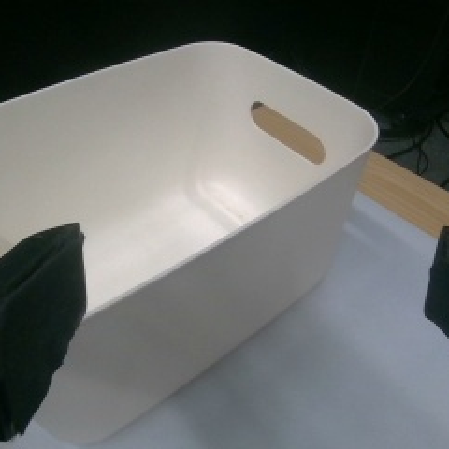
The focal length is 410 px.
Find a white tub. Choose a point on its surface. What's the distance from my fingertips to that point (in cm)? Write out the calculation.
Where the fingertips would meet: pixel (246, 248), depth: about 11.2 cm
White tub: pixel (131, 152), depth: about 35.4 cm
Ahead = object depth - fingertip depth = 35.4 - 11.2 = 24.2 cm
Right of the fingertips: about -8.1 cm
Down from the fingertips: about -6.9 cm
Straight-line distance = sqrt(ahead^2 + right^2 + down^2) = sqrt(24.2^2 + (-8.1)^2 + (-6.9)^2) = 26.4 cm
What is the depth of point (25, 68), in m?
1.114
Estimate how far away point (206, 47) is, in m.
0.331
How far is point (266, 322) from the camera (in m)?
0.304
